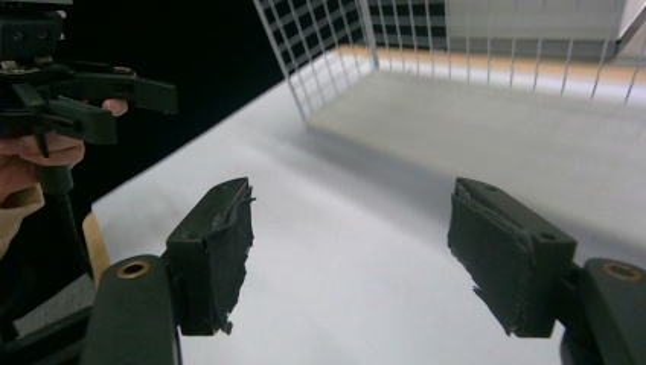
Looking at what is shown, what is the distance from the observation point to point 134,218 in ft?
1.465

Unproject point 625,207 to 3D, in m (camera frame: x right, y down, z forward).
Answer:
(0.215, 0.018, 0.234)

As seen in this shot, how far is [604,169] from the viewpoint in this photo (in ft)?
0.864

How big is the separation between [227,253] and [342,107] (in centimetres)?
41.6

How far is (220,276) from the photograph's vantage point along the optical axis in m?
0.074

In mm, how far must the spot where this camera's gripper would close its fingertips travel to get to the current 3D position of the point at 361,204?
226

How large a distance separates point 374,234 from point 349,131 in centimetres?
16.4

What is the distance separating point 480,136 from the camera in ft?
1.108

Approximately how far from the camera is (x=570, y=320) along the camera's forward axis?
6.5cm

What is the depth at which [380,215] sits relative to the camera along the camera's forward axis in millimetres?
318

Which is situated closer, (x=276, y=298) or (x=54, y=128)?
(x=54, y=128)

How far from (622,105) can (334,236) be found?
0.295 m

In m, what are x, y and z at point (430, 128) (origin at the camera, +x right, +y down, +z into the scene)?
(0.122, -0.061, 0.374)

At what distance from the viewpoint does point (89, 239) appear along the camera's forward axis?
0.445m

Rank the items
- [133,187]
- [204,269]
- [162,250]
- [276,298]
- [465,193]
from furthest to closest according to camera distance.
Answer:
1. [133,187]
2. [162,250]
3. [276,298]
4. [465,193]
5. [204,269]

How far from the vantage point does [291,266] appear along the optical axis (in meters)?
0.307

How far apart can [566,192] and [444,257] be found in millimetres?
108

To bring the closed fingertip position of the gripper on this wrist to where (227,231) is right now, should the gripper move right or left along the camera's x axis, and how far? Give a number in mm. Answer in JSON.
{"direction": "left", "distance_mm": 31}

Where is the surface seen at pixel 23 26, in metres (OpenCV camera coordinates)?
(-0.222, -0.116, 0.245)

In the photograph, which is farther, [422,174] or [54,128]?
[422,174]

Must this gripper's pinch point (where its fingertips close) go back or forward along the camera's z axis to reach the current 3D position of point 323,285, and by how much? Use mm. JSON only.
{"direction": "forward", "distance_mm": 170}

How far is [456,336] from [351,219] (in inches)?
5.46

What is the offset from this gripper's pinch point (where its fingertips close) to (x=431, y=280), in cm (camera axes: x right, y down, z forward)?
(7.6, 6.9, 14.2)

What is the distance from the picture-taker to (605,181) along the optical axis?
255 millimetres

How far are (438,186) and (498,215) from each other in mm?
251

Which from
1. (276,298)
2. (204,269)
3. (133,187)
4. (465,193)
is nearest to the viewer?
(204,269)

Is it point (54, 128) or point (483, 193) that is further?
point (54, 128)
